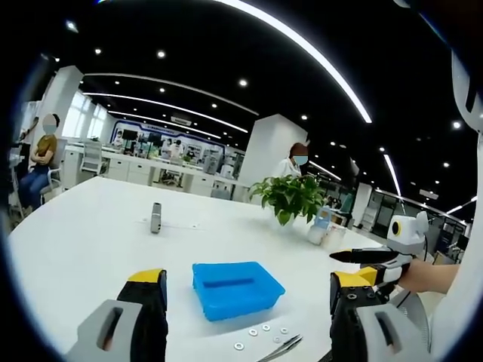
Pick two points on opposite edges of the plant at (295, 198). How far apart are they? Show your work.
True span ≈ 32.4 cm
Edges: (261, 202), (322, 196)
Span in the image = √((322 − 261)² + (202 − 196)²) = 61 px
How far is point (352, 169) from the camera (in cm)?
180.7
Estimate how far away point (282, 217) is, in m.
0.751
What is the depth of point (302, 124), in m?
3.310
